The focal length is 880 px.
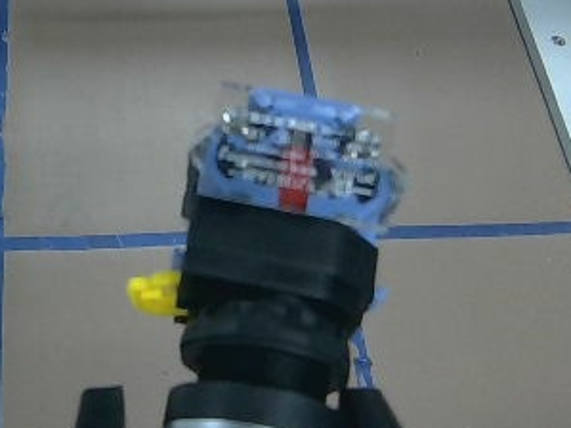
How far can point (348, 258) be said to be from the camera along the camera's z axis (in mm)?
159

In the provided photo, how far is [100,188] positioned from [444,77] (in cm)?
29.6

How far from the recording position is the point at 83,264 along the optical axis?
0.60m

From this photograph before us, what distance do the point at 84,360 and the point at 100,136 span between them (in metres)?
0.17

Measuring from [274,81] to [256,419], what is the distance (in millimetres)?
570

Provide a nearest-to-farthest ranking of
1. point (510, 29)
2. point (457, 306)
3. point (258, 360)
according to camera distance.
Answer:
point (258, 360)
point (457, 306)
point (510, 29)

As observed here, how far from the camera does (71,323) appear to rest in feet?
1.90

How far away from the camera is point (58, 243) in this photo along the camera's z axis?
0.60 meters

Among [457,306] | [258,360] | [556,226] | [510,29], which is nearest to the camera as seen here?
[258,360]

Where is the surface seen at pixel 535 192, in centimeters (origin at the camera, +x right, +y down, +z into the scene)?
(18.6, -1.8, 69.7)

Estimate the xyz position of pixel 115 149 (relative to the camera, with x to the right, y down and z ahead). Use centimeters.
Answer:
(-12.5, -4.6, 64.2)

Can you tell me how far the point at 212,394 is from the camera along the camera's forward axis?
5.76 inches

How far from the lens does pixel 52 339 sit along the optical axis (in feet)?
1.88

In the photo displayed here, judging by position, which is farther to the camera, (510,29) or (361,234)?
(510,29)

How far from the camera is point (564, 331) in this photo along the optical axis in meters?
0.65

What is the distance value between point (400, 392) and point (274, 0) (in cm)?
33.1

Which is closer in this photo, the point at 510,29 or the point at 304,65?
the point at 304,65

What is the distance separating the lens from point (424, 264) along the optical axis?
2.138 feet

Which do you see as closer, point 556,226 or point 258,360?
point 258,360

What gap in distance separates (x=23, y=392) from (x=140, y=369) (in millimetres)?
75

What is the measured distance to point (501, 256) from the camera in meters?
0.67

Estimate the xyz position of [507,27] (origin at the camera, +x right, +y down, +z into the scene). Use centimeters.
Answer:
(18.7, -15.9, 76.9)

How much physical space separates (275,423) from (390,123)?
565 mm
